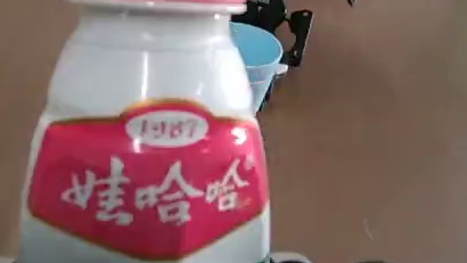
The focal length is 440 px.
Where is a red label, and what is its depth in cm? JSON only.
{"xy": [152, 182], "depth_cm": 7.5}
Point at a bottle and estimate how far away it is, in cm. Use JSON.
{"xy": [146, 206], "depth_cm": 7.5}
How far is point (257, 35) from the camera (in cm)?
43.8
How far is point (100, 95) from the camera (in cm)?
8.0
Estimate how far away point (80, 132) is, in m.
0.078
